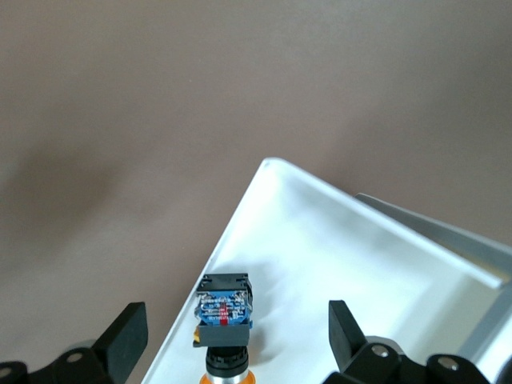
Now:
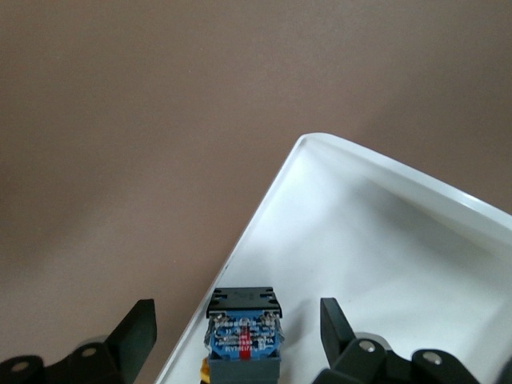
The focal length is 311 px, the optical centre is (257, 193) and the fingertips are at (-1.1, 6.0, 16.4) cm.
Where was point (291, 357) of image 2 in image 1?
[263, 325]
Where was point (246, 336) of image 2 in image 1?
[223, 309]
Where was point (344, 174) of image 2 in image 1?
[301, 190]
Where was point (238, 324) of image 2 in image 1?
[218, 301]
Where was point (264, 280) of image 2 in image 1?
[241, 268]
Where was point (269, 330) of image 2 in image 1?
[240, 305]
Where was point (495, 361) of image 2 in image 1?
[425, 329]
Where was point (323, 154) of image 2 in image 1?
[283, 174]
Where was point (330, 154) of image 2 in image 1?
[289, 175]
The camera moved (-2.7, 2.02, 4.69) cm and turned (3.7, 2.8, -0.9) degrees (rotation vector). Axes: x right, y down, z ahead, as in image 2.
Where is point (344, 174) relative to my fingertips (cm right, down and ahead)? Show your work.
Same point in image 1: (301, 190)
Lens distortion: small
Corrected for the turn = (301, 190) rotated by (-3.7, -2.8, 0.9) degrees = (286, 211)
Shift in x = 286 − 344 = -58 px
Pixels from centre = 286 − 257 = 29 px
Depth = (focal length × move right − pixels from centre × move ahead) ÷ shift = (311 × (-2.7) − 29 × 4.69) ÷ (-58) = (-839.7 − 136.01) ÷ (-58) = -975.71 ÷ (-58) = 16.8 cm
Right of the camera = (x − centre x) × depth ÷ focal length = (344 − 257) × 16.8 ÷ 311 = 4.7 cm
Down from the camera = (y − centre y) × depth ÷ focal length = (174 − 193) × 16.8 ÷ 311 = -1.0 cm
Offset = (right, down, depth) − fingertips = (4.7, -1.0, 16.8) − (-1.1, 6.0, 16.4) = (5.8, -7.0, 0.4) cm
Between the fingers? no
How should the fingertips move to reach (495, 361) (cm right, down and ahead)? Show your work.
Same point in image 1: (425, 329)
Lens distortion: small
Corrected for the turn = (425, 329) rotated by (-3.7, -2.8, 0.9) degrees = (408, 352)
Shift in x = 408 − 495 = -87 px
Pixels from centre = 408 − 257 = 151 px
Depth = (focal length × move right − pixels from centre × move ahead) ÷ shift = (311 × (-2.7) − 151 × 4.69) ÷ (-87) = (-839.7 − 708.19) ÷ (-87) = -1547.89 ÷ (-87) = 17.8 cm
Right of the camera ≈ 13.8 cm
Down from the camera ≈ 9.7 cm
Offset = (right, down, depth) − fingertips = (13.8, 9.7, 17.8) − (-1.1, 6.0, 16.4) = (14.9, 3.7, 1.4) cm
Between the fingers? no
